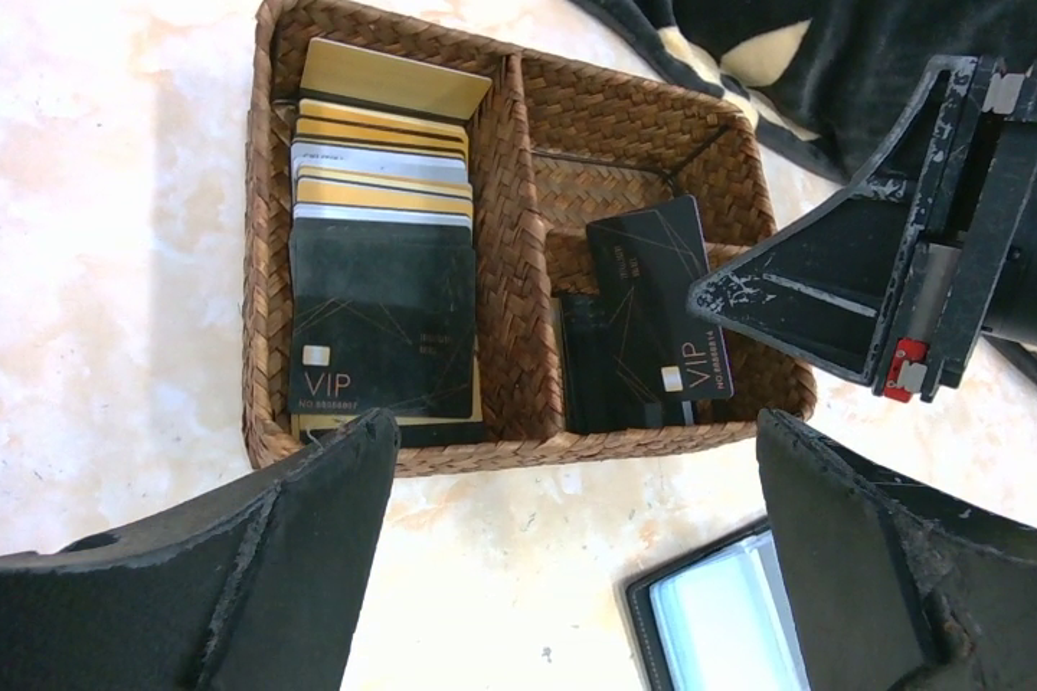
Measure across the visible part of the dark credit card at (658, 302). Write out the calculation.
Actual span ≈ 9.0 cm
Edge pixels: (640, 210), (678, 401)
Apparent span = √((678 - 640)² + (401 - 210)²) = 195 px
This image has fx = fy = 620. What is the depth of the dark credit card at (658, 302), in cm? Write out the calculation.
Depth = focal length × actual span / apparent span = 620 × 9.0 / 195 = 28.6 cm
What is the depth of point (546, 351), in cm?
25.7
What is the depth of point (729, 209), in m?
0.378
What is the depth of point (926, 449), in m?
0.487
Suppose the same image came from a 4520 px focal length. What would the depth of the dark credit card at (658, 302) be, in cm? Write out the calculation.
Depth = focal length × actual span / apparent span = 4520 × 9.0 / 195 = 208.6 cm
